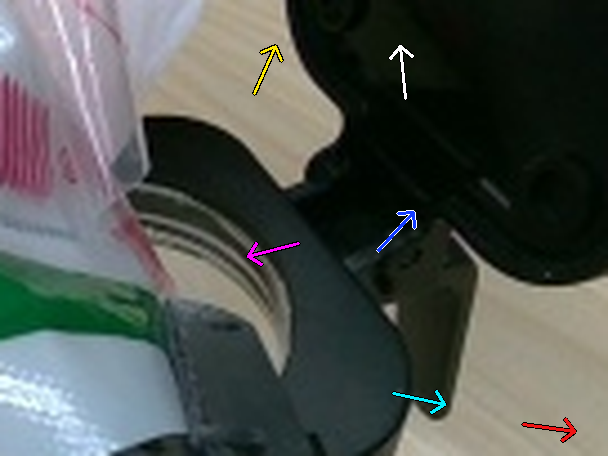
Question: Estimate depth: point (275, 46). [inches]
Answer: I'd estimate 12.6 inches.

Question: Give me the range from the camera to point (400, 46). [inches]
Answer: Estimated at 5.8 inches.

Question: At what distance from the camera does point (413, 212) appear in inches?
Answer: 5.7 inches, roughly.

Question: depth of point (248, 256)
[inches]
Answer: It's about 5.8 inches away.

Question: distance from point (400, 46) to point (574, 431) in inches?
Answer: The distance is about 4.4 inches.

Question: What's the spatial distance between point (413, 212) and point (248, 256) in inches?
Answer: I'd say 0.9 inches.

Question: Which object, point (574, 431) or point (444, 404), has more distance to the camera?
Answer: Point (574, 431) is further.

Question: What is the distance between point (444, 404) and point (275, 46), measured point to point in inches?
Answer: Looks like 6.3 inches.

